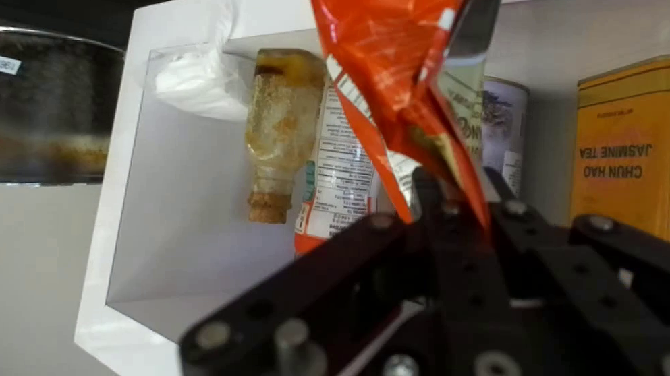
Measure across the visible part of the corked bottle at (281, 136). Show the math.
Real span ≈ 4.8 cm
Edge pixels: (245, 131), (315, 141)
Span in pixels = √((315 − 245)² + (141 − 131)²) = 71 px
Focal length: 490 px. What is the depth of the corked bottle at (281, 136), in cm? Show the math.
Depth = focal length × real span ÷ span in pixels = 490 × 4.8 ÷ 71 = 33.1 cm
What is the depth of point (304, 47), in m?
0.330
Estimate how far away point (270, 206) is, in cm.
33.0
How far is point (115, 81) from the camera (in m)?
0.438
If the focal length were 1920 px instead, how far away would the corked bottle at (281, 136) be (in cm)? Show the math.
Depth = focal length × real span ÷ span in pixels = 1920 × 4.8 ÷ 71 = 129.8 cm
